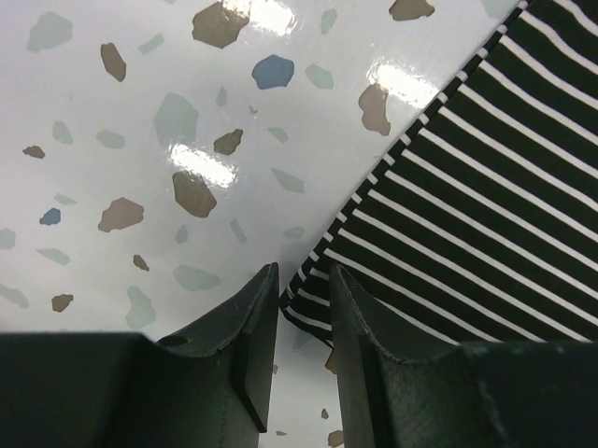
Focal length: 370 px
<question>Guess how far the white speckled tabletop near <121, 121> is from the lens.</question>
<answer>~0.145m</answer>
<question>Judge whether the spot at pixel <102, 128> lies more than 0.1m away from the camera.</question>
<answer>yes</answer>
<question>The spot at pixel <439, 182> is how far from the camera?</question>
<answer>~0.145m</answer>
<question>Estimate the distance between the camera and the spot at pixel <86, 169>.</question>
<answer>~0.151m</answer>
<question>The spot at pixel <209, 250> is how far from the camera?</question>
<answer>~0.158m</answer>
